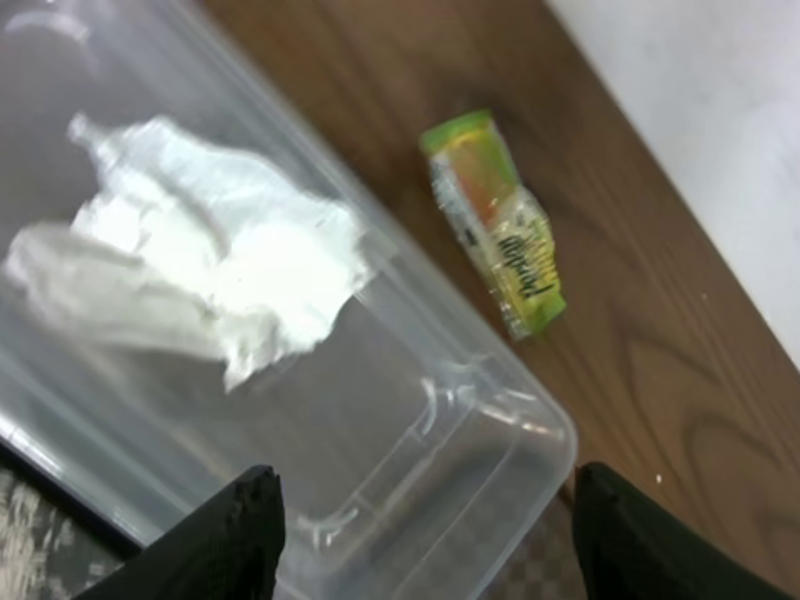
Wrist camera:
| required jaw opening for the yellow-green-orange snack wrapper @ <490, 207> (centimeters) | 5.2 |
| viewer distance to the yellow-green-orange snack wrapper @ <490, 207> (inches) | 12.4 |
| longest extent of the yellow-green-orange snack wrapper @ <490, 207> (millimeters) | 131 |
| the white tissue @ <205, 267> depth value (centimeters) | 23.1 |
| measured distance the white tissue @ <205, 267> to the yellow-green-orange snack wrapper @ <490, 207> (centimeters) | 16.2 |
